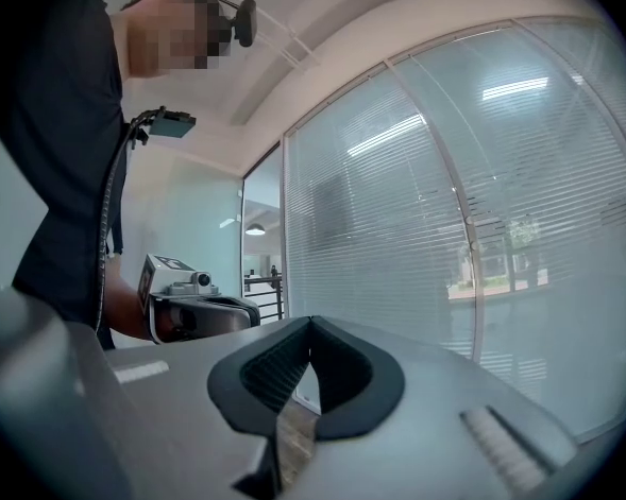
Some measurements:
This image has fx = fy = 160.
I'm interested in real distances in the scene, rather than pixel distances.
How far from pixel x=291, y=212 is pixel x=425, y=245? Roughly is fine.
94 cm

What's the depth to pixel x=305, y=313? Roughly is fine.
104 cm

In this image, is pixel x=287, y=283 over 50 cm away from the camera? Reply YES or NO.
YES

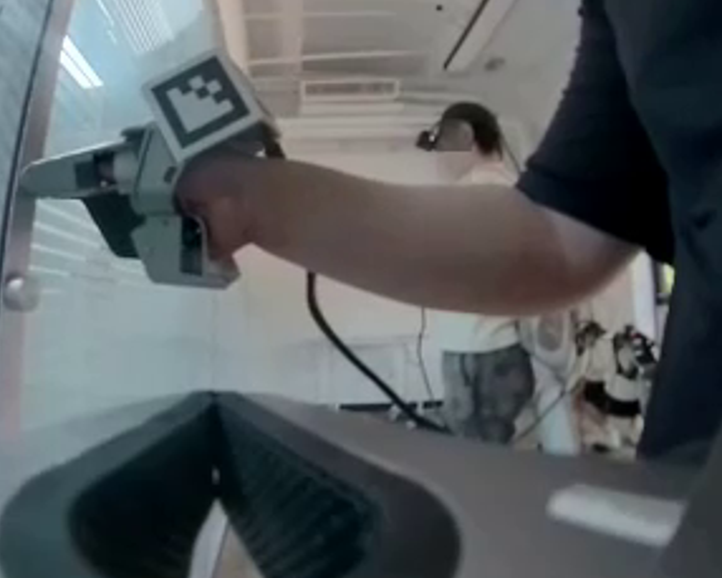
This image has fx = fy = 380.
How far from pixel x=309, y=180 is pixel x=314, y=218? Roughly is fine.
3 cm

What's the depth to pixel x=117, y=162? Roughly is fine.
22 cm

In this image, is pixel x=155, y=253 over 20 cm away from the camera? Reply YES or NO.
YES

